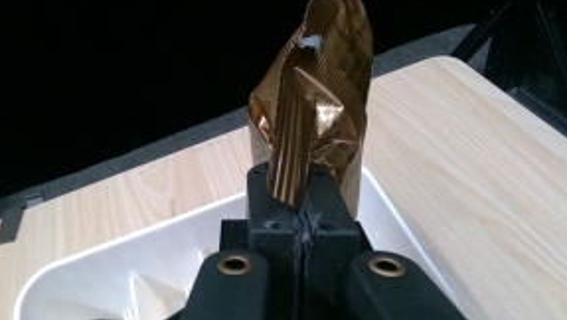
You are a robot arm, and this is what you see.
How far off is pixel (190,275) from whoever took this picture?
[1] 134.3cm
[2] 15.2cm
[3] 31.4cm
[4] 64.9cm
[3] 31.4cm
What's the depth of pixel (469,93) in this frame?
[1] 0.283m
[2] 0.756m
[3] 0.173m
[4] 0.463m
[4] 0.463m
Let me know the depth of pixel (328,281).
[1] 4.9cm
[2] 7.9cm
[2] 7.9cm
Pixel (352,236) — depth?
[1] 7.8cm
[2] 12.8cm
[1] 7.8cm
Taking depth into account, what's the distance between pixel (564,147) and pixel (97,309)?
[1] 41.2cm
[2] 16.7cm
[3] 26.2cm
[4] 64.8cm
[1] 41.2cm
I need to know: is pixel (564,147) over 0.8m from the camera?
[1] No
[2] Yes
[1] No
